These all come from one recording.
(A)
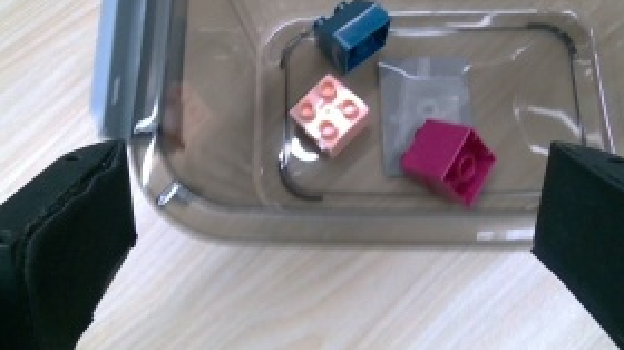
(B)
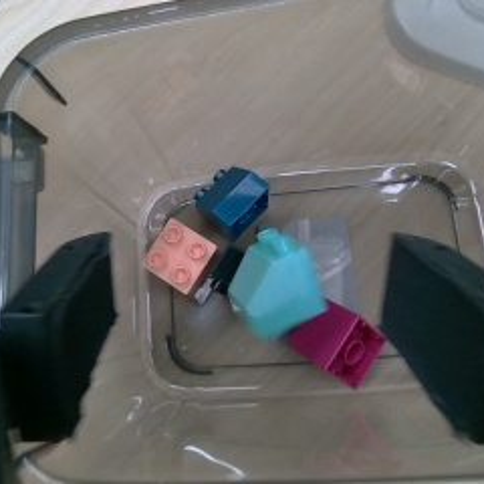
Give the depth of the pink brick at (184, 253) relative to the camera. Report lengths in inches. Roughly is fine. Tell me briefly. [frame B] The depth is 9 inches.
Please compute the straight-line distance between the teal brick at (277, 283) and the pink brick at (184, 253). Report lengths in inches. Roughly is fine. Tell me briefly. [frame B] The distance is about 2 inches.
